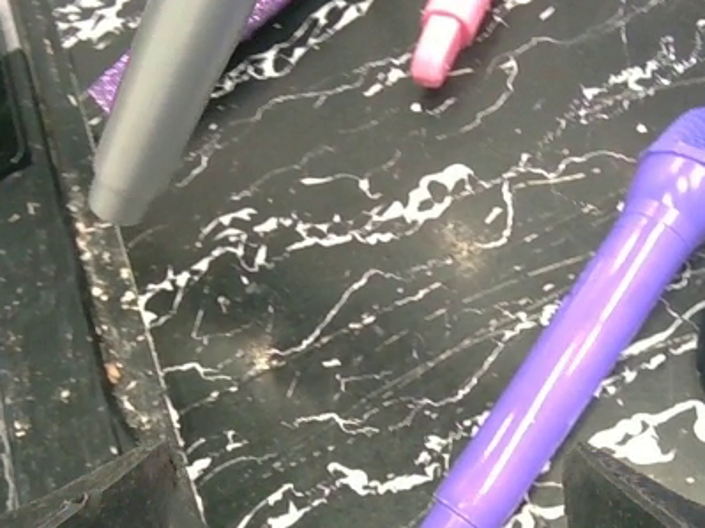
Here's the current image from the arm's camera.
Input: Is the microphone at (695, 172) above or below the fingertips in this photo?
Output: The microphone at (695, 172) appears above the fingertips in the photo.
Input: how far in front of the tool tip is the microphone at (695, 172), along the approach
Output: It's 17.1 centimeters.
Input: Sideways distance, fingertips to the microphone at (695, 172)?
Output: That's 13.8 centimeters to the right.
